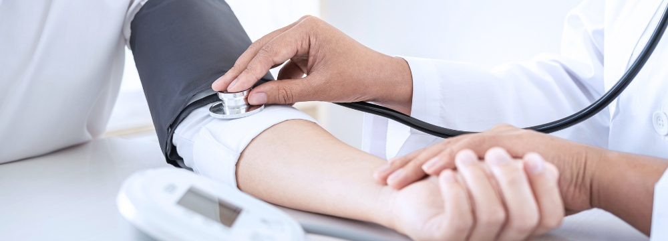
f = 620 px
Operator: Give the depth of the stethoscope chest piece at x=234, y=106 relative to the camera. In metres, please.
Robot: 0.515
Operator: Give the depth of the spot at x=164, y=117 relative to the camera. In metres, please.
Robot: 0.541
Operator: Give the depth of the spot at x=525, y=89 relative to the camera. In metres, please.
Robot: 0.666
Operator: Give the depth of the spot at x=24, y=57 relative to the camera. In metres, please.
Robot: 0.584
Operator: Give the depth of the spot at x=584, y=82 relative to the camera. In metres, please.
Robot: 0.678
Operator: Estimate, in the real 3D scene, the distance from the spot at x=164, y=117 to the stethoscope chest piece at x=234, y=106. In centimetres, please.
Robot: 7.0
